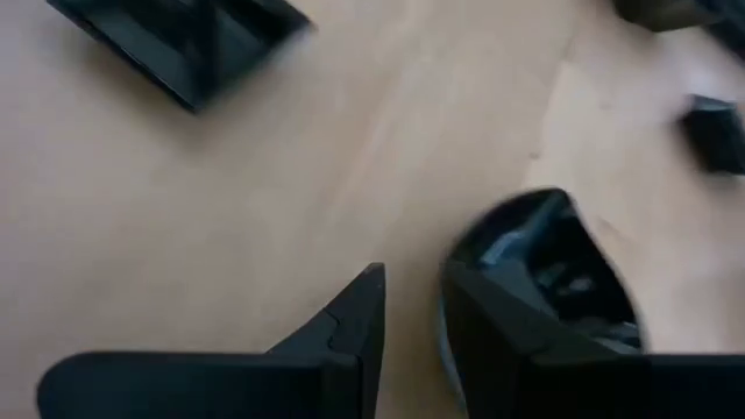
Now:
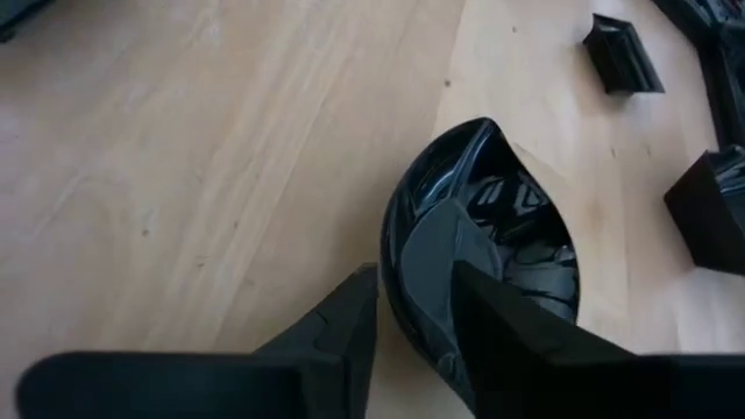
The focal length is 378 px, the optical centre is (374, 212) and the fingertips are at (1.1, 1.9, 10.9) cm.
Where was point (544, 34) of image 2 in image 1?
[636, 112]
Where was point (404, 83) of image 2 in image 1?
[493, 154]
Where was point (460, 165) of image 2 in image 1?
[526, 231]
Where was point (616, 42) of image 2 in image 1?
[719, 122]
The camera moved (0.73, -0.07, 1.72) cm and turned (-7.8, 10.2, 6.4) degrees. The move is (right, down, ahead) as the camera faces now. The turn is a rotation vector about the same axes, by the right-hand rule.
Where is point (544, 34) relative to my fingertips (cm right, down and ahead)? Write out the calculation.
In image 1: (636, 112)
Lens distortion: small
With the camera's turn undone = (636, 112) rotated by (7.8, -10.2, -6.4) degrees = (542, 43)
Parallax in y = 43 - 34 = 9 px, too small to triangulate
Depth ≈ 24.5 cm
Right of the camera ≈ 11.1 cm
Down from the camera ≈ -11.7 cm
Offset = (right, down, depth) - fingertips = (11.1, -11.7, 24.5) - (1.1, 1.9, 10.9) = (10.0, -13.6, 13.6) cm
Would the fingertips close on that exact spot? no
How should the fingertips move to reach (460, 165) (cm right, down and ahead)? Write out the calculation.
In image 1: (526, 231)
Lens distortion: small
With the camera's turn undone = (526, 231) rotated by (7.8, -10.2, -6.4) degrees = (451, 167)
Parallax in x = 451 - 460 = -9 px, too small to triangulate
Depth ≈ 12.4 cm
Right of the camera = (x - centre x) * depth / focal length = (460 - 374) * 12.4 / 378 = 2.8 cm
Down from the camera = (y - centre y) * depth / focal length = (165 - 212) * 12.4 / 378 = -1.5 cm
Offset = (right, down, depth) - fingertips = (2.8, -1.5, 12.4) - (1.1, 1.9, 10.9) = (1.7, -3.4, 1.5) cm
Would the fingertips close on that exact spot? no
